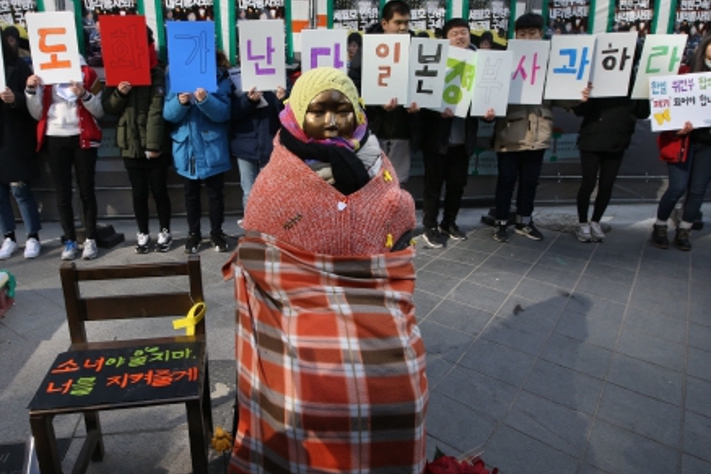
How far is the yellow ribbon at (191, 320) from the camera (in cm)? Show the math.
Edges: (204, 302), (185, 334)
True size ≈ 17.6 cm
Size in the image = √((204 − 185)² + (334 − 302)²) = 37 px
Focal length ≈ 520 px
Depth = focal length × true size / size in the image = 520 × 17.6 / 37 = 247.4 cm
